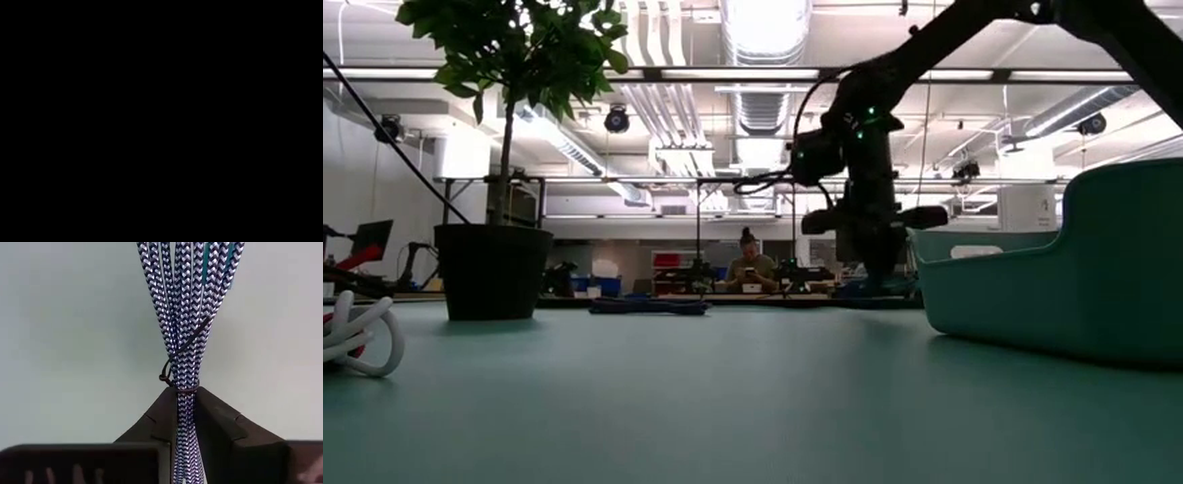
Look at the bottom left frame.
Depth reading at the spot at <111, 325>? approx. 5.4 inches
Find how much deeper the spot at <247, 323> is than the spot at <310, 456> in this image. approx. 4.2 inches
distance from camera to the spot at <138, 313>? approx. 5.3 inches
Please report the distance between the lens and the spot at <110, 408>. approx. 6.1 inches
Depth estimate for the spot at <133, 361>, please. approx. 5.7 inches
What's the camera depth reading for the spot at <126, 422>? approx. 6.3 inches
